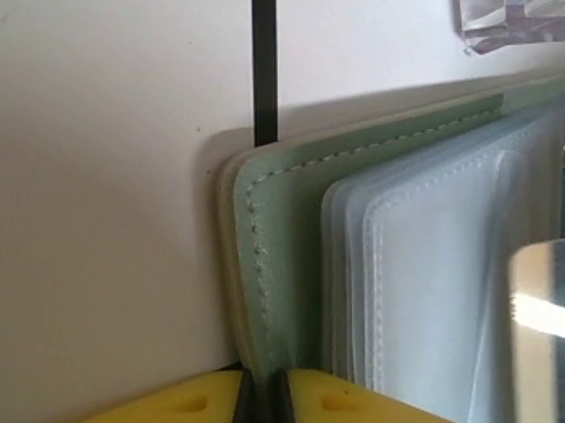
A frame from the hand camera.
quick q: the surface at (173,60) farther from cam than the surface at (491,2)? Nope.
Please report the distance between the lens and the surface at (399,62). Approximately 9.9 centimeters.
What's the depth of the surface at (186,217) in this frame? About 8.2 centimeters from the camera.
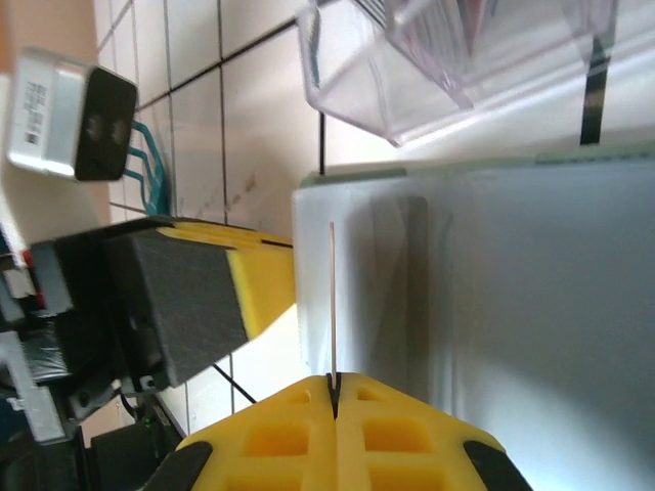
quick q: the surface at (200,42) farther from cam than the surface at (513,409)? Yep.
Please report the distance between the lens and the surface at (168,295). Approximately 14.5 centimeters.
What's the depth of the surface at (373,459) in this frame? About 5.9 centimeters from the camera.
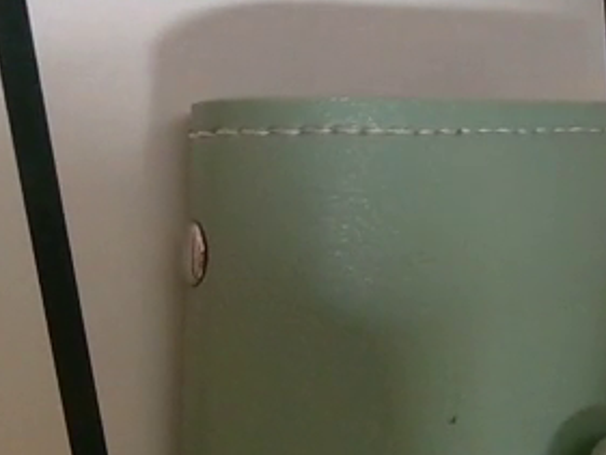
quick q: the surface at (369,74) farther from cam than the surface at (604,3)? Nope.
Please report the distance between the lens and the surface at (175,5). Approximately 9.2 centimeters.
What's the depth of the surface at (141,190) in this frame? About 9.0 centimeters from the camera.
